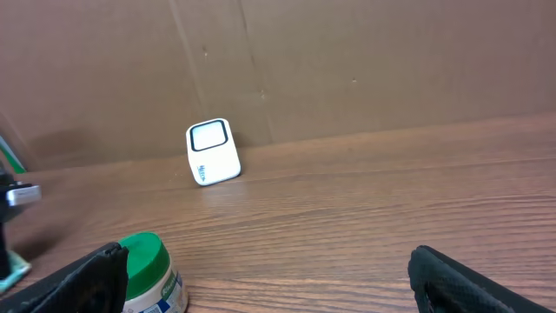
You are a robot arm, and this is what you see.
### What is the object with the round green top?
A lidded container

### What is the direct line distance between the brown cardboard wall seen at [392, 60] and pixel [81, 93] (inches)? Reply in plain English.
approx 28.9 inches

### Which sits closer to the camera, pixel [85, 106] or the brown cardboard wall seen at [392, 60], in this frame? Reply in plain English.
That's the brown cardboard wall seen at [392, 60].

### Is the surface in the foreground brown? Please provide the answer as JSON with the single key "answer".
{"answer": "yes"}

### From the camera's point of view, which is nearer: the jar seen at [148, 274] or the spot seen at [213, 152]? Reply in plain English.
Closer: the jar

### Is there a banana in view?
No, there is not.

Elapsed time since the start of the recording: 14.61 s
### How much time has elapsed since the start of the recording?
The elapsed time is 14.61 s.

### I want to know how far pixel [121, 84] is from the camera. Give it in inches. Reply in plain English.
Somewhere near 26.3 inches.

